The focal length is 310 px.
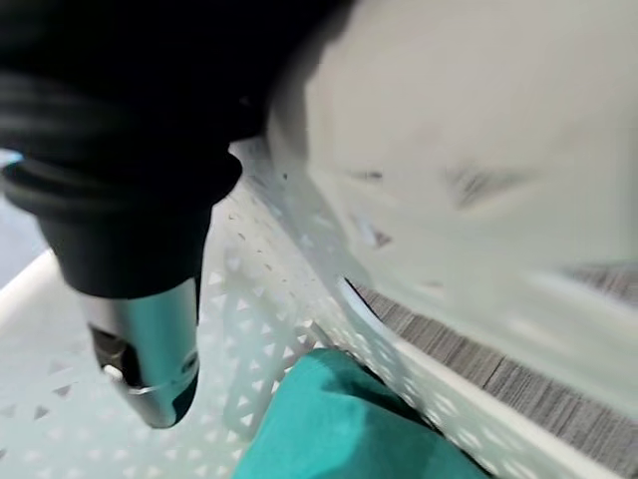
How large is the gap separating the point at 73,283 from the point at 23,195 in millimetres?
19

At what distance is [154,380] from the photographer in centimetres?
8.2

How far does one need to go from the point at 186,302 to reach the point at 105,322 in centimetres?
1.8

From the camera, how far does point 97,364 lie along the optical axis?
0.120m

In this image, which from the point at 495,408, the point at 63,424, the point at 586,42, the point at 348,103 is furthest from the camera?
the point at 63,424

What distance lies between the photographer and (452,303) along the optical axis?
74 mm

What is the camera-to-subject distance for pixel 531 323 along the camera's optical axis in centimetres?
6.0

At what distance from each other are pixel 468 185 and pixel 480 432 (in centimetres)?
8.2

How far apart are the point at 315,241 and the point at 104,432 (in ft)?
0.395

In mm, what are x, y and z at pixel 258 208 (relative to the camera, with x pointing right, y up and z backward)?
(-15, 15, -102)

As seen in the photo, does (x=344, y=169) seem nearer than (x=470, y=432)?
Yes

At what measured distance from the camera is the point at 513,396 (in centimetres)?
9.7

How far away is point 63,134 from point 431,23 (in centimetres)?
5.6

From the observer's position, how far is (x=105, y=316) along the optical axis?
70 millimetres

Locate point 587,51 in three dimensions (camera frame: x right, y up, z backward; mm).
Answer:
(29, 21, -31)

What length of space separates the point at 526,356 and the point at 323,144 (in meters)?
0.063

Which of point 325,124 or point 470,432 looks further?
point 470,432

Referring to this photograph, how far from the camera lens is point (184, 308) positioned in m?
0.079

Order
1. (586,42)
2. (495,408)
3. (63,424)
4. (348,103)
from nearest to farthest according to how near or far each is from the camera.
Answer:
(586,42), (348,103), (495,408), (63,424)

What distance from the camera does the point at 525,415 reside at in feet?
0.289

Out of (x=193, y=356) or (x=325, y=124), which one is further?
(x=193, y=356)

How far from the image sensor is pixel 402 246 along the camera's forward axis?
0.238 ft

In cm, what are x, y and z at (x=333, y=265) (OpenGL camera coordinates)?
(0.9, -0.4, -9.8)
